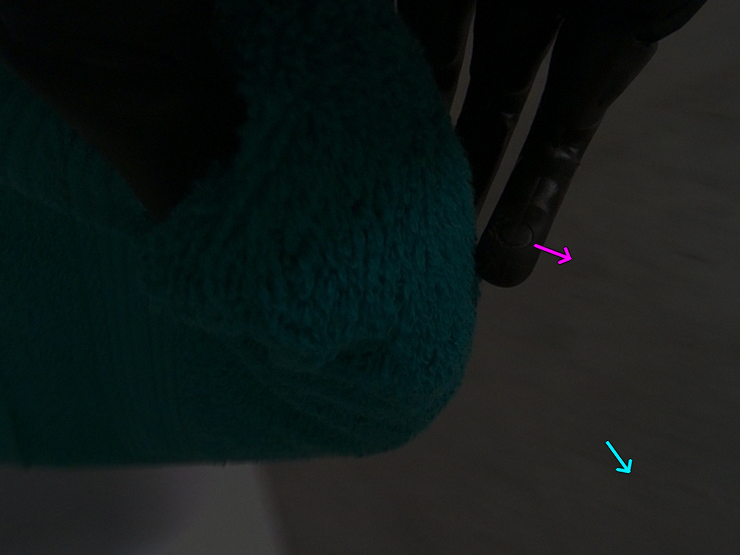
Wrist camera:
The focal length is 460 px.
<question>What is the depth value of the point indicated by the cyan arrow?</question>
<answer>18.9 inches.</answer>
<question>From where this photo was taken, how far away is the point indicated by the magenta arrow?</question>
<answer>21.3 inches.</answer>
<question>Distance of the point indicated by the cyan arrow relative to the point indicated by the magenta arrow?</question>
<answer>9.4 inches.</answer>
